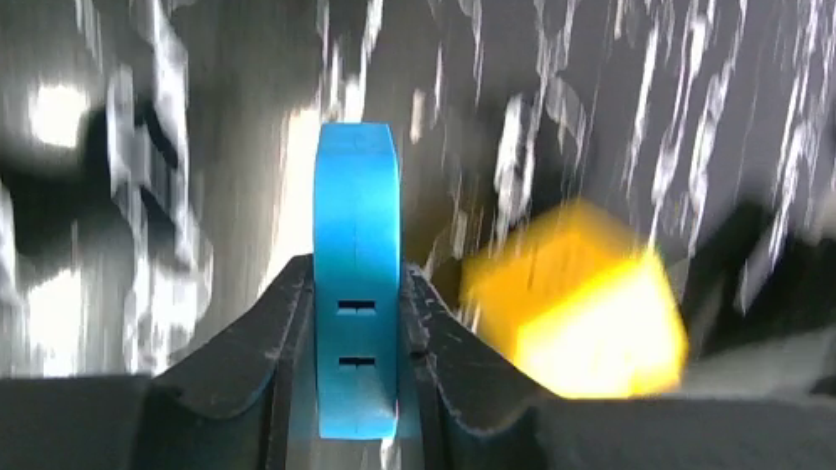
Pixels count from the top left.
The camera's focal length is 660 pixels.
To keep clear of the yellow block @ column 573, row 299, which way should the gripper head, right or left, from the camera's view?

Left

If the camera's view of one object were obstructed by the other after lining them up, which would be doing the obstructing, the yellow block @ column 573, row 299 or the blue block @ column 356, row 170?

The blue block

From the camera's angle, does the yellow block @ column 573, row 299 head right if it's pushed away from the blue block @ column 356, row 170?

Yes

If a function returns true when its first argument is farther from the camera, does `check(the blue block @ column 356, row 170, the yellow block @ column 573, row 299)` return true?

No

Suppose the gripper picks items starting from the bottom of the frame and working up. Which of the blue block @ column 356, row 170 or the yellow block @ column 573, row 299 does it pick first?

The yellow block

